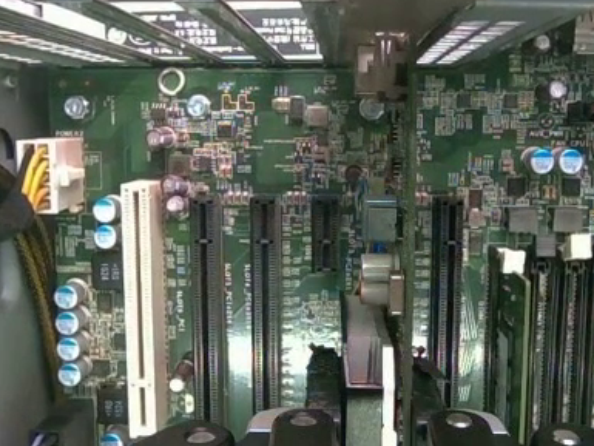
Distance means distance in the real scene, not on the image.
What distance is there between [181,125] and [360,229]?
70 millimetres

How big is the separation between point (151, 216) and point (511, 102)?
4.93 inches

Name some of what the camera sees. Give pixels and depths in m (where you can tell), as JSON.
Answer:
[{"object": "gpu", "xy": [371, 340]}, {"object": "memory stick", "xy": [513, 332], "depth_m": 0.201}]

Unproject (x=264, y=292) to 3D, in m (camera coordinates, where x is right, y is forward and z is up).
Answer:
(-0.011, 0.214, -0.024)

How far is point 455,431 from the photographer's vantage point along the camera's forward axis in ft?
0.34

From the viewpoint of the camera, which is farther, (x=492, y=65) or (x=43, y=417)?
(x=43, y=417)

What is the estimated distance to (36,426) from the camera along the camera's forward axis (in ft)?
0.72

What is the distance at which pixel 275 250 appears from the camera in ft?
0.69

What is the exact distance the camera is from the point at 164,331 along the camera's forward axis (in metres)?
0.22

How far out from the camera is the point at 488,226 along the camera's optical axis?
0.20m

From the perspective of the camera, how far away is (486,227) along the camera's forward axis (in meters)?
0.20

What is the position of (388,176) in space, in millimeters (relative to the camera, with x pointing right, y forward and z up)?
(31, 204, 16)

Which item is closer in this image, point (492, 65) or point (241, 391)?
point (492, 65)

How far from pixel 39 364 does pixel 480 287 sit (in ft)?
0.51

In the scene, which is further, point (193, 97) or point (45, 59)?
point (193, 97)

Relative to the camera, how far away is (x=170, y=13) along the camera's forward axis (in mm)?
113

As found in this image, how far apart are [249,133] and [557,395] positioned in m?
0.14

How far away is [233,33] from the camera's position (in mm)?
137
